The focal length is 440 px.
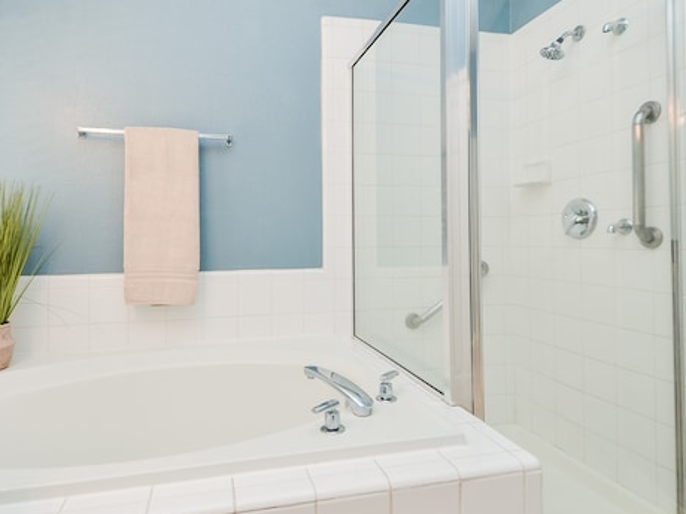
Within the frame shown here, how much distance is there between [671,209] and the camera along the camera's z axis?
4.64ft

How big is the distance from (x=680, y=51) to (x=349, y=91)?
1138 mm

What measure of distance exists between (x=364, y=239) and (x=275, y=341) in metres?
0.56

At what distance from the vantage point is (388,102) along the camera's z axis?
164 centimetres

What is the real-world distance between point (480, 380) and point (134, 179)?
1.37 meters

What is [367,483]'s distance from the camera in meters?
0.82

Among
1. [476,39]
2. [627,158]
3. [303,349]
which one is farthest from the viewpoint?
[303,349]

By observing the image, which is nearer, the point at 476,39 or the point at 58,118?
the point at 476,39

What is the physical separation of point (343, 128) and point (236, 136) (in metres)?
0.47

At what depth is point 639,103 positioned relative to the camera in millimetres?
1432

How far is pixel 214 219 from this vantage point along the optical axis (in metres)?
1.80

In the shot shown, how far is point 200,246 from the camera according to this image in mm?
1788

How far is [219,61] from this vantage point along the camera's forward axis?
70.3 inches

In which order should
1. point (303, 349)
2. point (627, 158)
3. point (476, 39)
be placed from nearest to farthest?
point (476, 39)
point (627, 158)
point (303, 349)

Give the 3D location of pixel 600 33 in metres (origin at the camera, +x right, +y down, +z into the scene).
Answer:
(0.83, -0.73, 1.48)

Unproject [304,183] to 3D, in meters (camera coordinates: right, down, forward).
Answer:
(-0.17, -0.32, 1.90)

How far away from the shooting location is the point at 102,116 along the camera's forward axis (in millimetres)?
1664

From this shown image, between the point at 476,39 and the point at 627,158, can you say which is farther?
the point at 627,158

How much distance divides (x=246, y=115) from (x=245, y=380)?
3.50ft

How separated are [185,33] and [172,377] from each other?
1354 millimetres

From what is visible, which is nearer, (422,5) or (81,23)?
(422,5)

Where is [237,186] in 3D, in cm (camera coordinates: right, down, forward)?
(-44, -29, 182)

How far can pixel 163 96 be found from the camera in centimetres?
173
